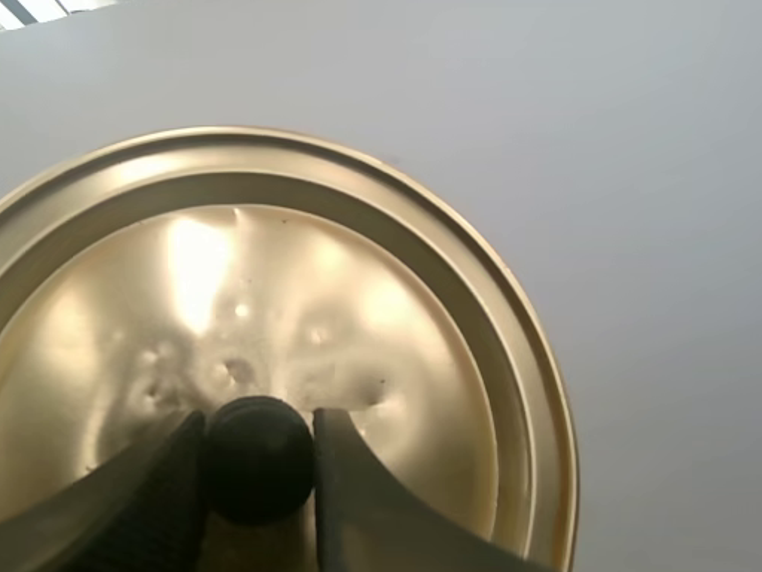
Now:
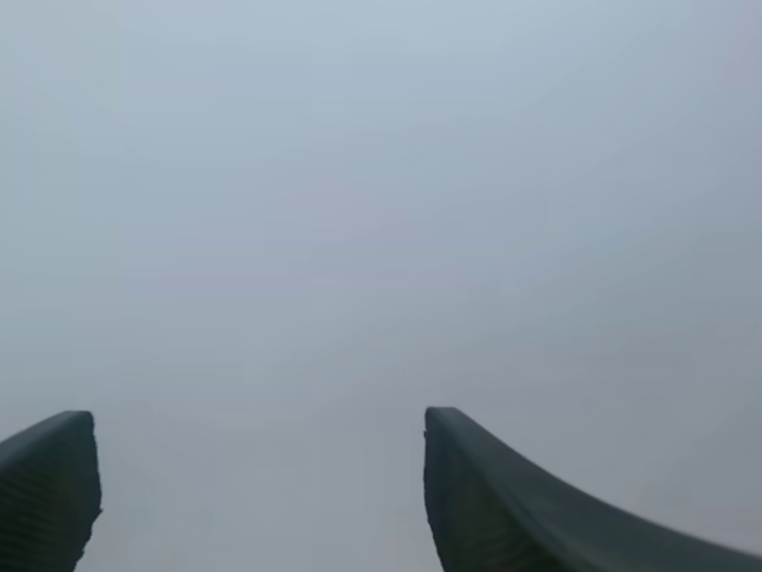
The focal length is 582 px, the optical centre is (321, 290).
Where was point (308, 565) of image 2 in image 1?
out of view
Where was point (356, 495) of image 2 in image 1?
out of view
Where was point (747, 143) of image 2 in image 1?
out of view
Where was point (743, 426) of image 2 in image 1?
out of view
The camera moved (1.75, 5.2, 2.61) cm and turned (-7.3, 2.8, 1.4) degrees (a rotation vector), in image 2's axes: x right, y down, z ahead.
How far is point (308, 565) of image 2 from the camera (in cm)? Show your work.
Same point in image 1: out of view, so can't triangulate
Depth ~ 39.8 cm
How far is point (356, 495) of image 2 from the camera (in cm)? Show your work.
Same point in image 1: out of view, so can't triangulate
Depth ~ 39.2 cm
